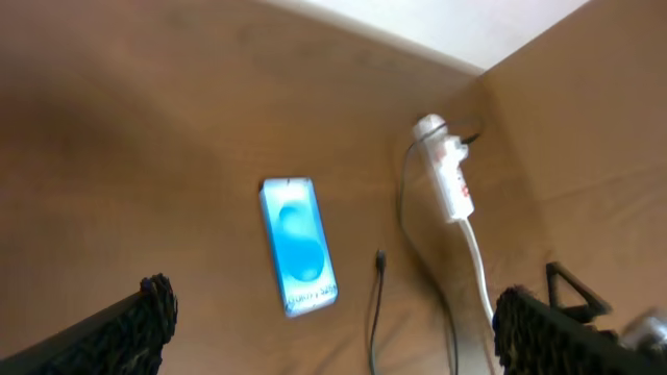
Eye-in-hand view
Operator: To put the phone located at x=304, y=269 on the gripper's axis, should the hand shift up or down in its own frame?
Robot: down
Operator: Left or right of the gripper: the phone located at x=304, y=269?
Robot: left
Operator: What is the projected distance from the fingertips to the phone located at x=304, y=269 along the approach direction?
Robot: 24.9 centimetres
